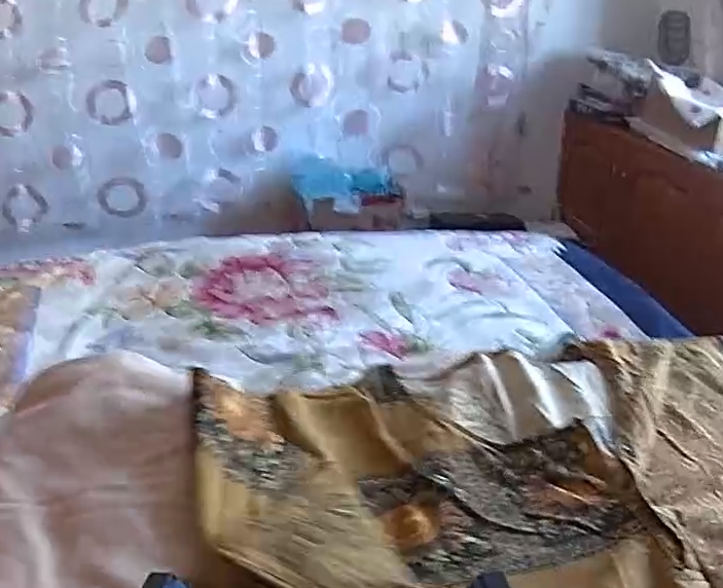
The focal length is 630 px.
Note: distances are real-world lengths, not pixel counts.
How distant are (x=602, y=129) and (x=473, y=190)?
1.659 feet

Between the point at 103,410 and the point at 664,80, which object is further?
the point at 664,80

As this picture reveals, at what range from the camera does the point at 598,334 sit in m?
1.116

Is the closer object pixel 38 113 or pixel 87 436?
pixel 87 436

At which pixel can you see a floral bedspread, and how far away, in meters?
(301, 298), 1.166 meters

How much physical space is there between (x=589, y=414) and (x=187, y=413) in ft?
0.842

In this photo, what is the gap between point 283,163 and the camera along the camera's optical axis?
2.002 m

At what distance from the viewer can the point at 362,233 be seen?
148.3cm

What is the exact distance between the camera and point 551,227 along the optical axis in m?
2.272

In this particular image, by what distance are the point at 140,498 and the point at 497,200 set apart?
6.859 ft

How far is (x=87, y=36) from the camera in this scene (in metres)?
1.658

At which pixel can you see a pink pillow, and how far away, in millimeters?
(52, 526), 254 millimeters

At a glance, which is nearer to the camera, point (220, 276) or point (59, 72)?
point (220, 276)

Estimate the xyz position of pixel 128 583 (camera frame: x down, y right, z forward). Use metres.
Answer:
(0.118, -0.099, 0.234)

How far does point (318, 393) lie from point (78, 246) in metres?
1.744

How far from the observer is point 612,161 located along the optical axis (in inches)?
78.63

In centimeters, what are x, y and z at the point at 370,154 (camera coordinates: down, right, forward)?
(-46.0, 3.3, 206.1)

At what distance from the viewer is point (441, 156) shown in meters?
2.115

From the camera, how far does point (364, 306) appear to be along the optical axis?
1.152 meters
